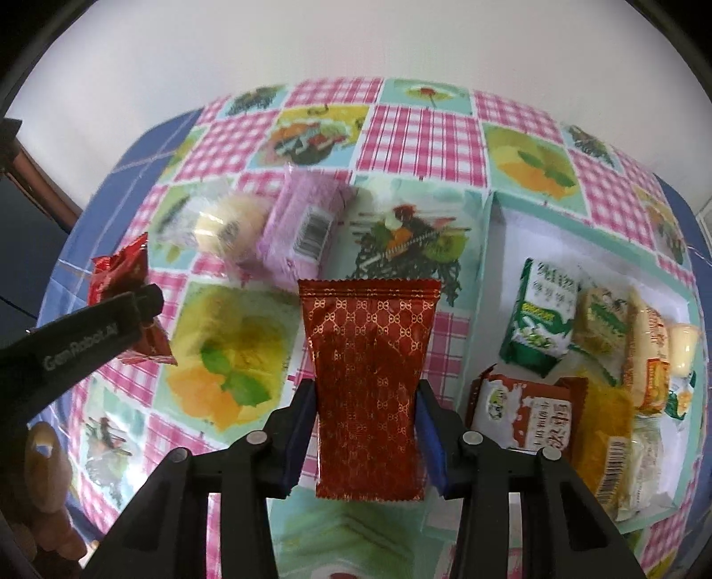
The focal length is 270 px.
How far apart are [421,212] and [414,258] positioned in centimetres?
4.5

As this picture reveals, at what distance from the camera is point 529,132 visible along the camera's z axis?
23.0 cm

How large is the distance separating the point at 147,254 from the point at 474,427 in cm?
19.9

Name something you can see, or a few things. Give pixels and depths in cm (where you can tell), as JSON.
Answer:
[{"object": "brown-and-white packet", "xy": [521, 414], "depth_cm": 12.4}, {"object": "green packet", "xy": [541, 316], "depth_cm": 14.0}, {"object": "pink packet", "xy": [302, 223], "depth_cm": 16.9}, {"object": "dark red patterned packet", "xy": [370, 383], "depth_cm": 10.3}, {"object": "checked tablecloth", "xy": [418, 134], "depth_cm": 23.6}, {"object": "clear-wrapped pale round bun", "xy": [226, 225]}]

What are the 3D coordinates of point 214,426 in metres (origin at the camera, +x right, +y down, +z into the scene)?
(-0.103, 0.080, 0.162)

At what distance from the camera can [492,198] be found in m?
0.176

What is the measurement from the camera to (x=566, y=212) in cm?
19.5

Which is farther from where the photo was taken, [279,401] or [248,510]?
[279,401]

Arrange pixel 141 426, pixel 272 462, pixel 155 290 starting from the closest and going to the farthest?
pixel 272 462 < pixel 155 290 < pixel 141 426

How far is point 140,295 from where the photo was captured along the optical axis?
11.2cm

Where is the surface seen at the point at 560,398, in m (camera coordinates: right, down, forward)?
(0.117, 0.050, 0.124)

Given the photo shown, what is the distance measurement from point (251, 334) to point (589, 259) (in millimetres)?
288

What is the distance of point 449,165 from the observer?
21.9 cm

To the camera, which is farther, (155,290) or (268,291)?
(268,291)

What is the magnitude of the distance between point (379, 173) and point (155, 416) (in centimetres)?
28.5

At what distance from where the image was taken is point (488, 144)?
22.5cm

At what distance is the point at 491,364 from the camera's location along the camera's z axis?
15.9cm

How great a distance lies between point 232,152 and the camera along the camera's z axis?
0.260m
